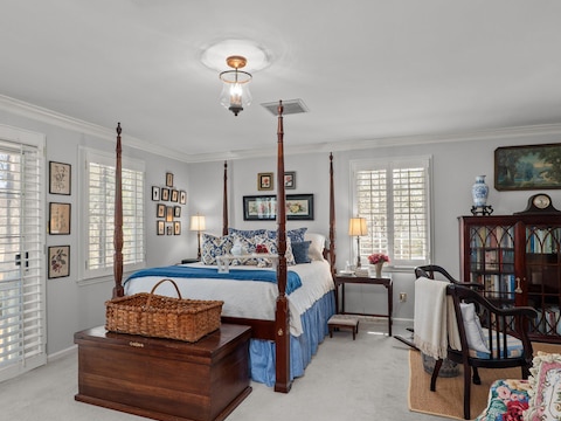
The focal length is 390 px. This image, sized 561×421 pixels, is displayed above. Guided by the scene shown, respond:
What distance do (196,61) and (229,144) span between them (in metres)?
2.76

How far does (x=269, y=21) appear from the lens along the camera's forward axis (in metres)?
2.20

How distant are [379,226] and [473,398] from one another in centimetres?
256

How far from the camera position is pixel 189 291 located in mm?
3472

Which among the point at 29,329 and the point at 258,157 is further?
the point at 258,157

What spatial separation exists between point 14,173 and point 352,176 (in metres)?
3.84

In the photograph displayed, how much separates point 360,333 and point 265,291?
1.98m

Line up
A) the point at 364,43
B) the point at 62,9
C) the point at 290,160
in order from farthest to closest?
1. the point at 290,160
2. the point at 364,43
3. the point at 62,9

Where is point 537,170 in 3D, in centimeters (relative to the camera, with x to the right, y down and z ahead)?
(296, -46, 466)

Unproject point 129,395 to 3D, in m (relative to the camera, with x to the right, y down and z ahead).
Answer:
(-1.09, 1.33, 2.75)

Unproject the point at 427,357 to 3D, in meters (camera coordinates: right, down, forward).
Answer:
(1.30, 1.31, 3.49)

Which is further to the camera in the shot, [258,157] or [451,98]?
[258,157]

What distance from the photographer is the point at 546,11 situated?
7.04 ft

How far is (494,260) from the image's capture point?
4444mm

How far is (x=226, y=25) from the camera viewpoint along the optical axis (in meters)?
2.23

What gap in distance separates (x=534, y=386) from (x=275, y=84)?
2579 mm

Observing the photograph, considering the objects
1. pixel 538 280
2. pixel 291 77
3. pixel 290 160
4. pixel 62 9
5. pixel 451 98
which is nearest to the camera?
pixel 62 9

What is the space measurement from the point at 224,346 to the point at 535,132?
14.0 feet

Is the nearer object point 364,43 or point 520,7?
point 520,7

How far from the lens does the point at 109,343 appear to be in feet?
9.16

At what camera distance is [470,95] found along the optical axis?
352cm

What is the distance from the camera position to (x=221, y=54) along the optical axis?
2.58 meters

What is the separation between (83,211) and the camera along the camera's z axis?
4.19 m
